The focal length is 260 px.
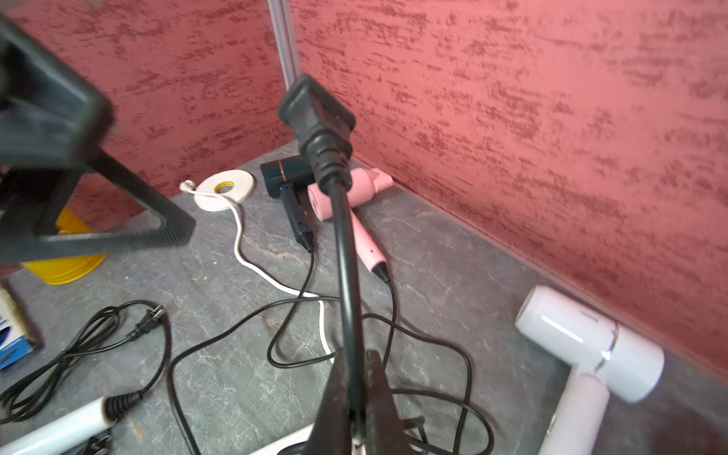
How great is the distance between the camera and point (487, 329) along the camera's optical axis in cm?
34.8

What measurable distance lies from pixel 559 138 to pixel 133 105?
726 mm

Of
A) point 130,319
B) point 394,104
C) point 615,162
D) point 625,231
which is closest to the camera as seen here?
point 615,162

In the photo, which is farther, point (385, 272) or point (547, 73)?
point (385, 272)

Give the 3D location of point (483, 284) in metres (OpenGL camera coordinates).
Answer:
(0.192, -0.088, -0.394)

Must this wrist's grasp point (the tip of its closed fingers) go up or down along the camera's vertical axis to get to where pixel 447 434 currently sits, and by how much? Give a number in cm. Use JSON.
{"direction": "down", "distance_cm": 16.3}

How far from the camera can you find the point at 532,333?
311mm

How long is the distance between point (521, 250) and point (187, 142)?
28.73 inches

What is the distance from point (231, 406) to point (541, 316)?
0.380m

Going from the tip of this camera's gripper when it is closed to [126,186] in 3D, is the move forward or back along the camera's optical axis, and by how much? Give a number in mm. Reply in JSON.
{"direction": "forward", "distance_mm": 34}

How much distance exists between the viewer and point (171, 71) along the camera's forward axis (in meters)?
0.514

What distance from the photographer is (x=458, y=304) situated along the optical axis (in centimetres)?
37.3

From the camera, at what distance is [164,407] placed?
0.996 feet

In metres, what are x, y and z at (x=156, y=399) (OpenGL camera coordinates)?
(-0.247, -0.200, -0.310)

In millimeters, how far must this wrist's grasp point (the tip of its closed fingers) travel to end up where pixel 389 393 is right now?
25

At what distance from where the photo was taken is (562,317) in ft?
0.959

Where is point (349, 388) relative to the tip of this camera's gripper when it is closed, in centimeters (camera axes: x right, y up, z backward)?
(-0.4, 0.6, 2.2)

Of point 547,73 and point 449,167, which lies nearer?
point 547,73

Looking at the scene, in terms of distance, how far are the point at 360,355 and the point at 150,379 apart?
1.309 feet

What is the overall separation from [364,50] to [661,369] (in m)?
0.571

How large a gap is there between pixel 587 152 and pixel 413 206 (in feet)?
0.895

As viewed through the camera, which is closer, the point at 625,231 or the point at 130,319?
the point at 625,231

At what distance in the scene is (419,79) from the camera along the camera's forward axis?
1.390 feet

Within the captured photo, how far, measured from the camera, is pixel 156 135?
1.793ft

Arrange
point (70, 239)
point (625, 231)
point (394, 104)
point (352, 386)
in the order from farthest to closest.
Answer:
point (394, 104)
point (625, 231)
point (70, 239)
point (352, 386)

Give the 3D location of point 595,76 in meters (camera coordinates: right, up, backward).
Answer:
(0.249, 0.144, -0.267)

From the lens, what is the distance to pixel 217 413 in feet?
0.971
